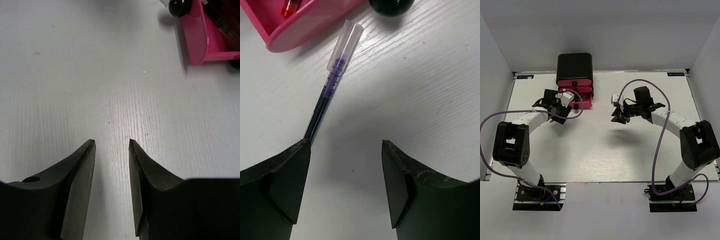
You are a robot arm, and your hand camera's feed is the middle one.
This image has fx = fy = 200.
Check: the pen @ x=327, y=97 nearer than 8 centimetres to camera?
Nope
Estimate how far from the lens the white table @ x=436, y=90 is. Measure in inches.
6.7
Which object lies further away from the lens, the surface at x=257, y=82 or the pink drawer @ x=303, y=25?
surface at x=257, y=82
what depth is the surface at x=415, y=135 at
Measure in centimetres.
18.2
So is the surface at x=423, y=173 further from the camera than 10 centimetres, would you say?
Nope
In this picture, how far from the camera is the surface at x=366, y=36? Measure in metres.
0.163
